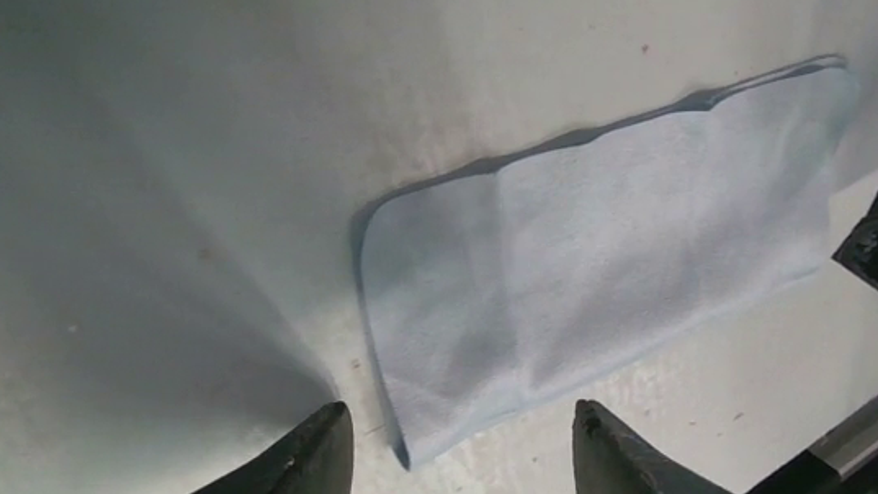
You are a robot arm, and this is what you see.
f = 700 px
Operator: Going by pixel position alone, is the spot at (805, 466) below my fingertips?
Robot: yes
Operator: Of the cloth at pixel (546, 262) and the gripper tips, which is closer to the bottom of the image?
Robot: the gripper tips
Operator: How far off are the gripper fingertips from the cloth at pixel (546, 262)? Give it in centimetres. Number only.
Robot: 4.0
